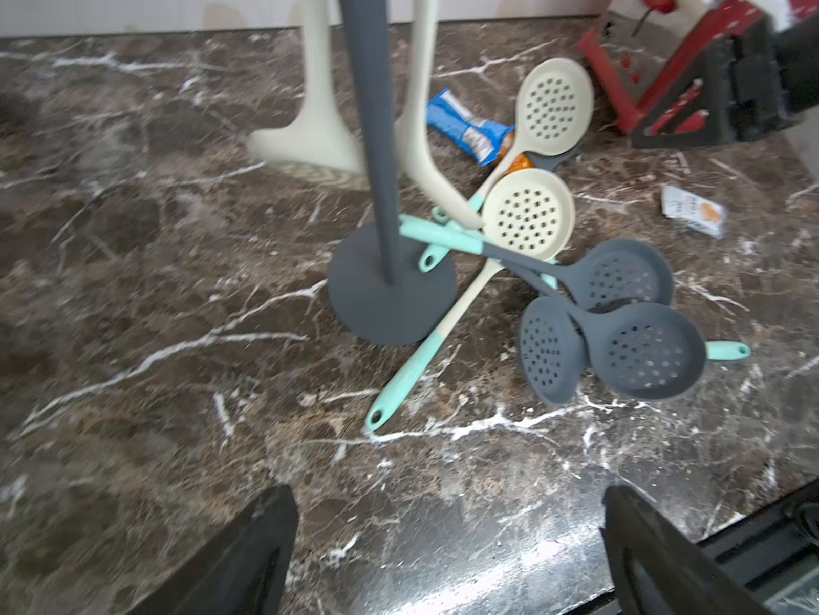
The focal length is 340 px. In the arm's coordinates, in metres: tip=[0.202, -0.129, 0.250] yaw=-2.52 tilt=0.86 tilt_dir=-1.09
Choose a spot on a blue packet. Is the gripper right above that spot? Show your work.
Blue packet: pixel (479, 135)
Spot straight below the gripper: (403, 466)
Gap right in the picture ≈ 0.076 m
Gap up in the picture ≈ 0.355 m
Picture right, in the arm's axes = (cos(yaw), sin(yaw)) = (cos(-2.52), sin(-2.52)) = (-0.813, -0.582)
Picture up, in the arm's axes = (-sin(yaw), cos(yaw)) = (0.582, -0.813)
Move = gap right · picture right + gap up · picture up = 0.076 · (-0.813, -0.582) + 0.355 · (0.582, -0.813) = (0.145, -0.333) m
Goal = tip + move = (0.202, -0.129) + (0.145, -0.333) = (0.347, -0.462) m
Distance to move = √(0.145² + (-0.333)²) = 0.363 m
Lined up (within 0.02 m)? 0.363 ≥ 0.02, so no
